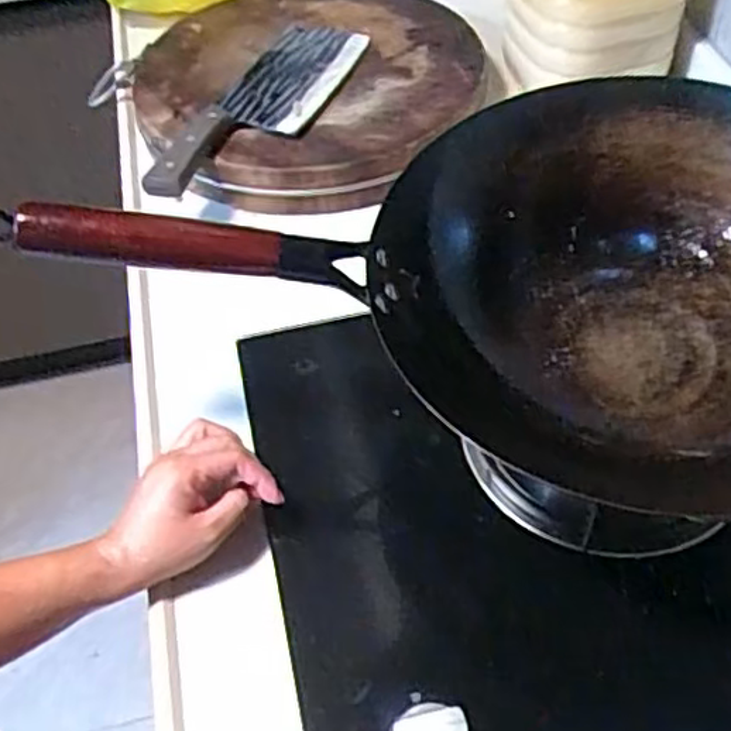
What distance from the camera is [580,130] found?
602 mm

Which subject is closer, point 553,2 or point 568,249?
point 568,249

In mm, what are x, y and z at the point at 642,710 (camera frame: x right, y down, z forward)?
(156, 195, 482)

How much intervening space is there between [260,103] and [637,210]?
37.9cm

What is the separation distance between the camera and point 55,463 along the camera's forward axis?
6.222 feet

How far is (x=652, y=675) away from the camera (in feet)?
1.62

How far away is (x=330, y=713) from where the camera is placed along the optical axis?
487mm

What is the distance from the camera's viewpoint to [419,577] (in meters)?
0.54

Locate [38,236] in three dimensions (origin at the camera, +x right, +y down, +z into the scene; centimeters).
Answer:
(-18.3, -7.2, 48.5)

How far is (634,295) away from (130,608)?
39.4 cm

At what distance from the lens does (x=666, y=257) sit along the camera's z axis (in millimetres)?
599

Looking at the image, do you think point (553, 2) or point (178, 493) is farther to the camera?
point (553, 2)

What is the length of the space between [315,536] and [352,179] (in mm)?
329

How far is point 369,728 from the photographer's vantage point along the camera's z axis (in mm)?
477

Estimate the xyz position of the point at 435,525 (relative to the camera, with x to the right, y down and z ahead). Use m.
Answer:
(0.046, 0.106, 0.567)

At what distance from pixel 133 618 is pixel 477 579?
0.21 metres

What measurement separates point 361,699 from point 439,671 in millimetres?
48

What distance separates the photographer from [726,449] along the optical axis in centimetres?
45.5

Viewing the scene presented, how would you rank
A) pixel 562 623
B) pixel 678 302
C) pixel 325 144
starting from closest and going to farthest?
pixel 562 623, pixel 678 302, pixel 325 144

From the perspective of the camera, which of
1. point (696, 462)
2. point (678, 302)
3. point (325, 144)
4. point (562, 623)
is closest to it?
point (696, 462)

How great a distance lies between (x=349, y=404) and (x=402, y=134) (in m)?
0.28

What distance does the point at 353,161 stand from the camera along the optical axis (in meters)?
0.74

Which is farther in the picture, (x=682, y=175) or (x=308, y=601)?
(x=682, y=175)
